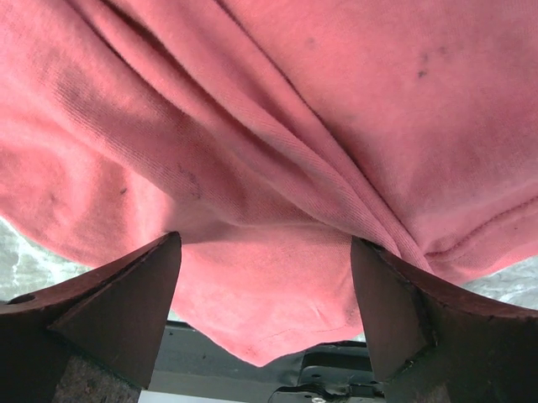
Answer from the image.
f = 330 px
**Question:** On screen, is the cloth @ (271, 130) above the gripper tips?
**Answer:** yes

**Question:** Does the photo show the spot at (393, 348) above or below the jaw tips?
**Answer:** below

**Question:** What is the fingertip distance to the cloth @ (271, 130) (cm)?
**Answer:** 6.2

